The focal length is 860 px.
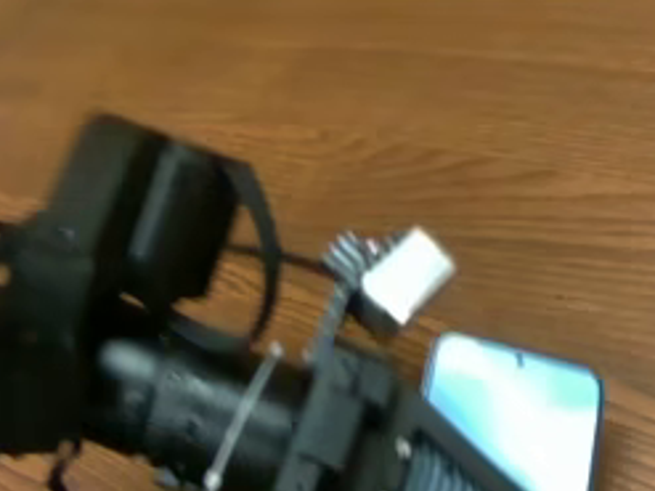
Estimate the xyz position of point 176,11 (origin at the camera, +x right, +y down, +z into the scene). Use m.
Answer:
(-0.147, -0.228, 0.831)

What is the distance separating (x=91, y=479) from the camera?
0.527m

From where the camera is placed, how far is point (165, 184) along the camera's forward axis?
313 millimetres

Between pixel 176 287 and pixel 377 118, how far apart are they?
0.324m

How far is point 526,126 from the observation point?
0.554 meters

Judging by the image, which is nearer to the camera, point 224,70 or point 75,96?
point 224,70

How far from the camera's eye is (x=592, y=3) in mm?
601

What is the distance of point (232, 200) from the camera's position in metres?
0.328

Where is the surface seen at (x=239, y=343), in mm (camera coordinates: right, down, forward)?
(-33, 37, 338)

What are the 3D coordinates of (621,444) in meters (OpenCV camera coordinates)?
(0.139, 0.093, 0.407)

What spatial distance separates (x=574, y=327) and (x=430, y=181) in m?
0.149

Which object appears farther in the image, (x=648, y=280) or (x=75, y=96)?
(x=75, y=96)

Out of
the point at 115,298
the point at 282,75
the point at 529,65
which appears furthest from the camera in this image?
the point at 282,75

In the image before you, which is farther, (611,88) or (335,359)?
(611,88)

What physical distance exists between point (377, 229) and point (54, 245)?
10.78 inches

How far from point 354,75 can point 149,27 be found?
0.274 meters

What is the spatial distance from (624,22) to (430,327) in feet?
0.856

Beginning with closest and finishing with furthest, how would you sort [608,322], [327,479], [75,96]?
1. [327,479]
2. [608,322]
3. [75,96]

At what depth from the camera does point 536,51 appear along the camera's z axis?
0.593m

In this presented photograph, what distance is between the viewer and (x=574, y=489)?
1.108 ft

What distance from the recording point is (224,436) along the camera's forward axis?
31.8cm

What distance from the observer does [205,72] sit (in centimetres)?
74.2

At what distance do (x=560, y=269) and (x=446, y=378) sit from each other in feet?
0.502
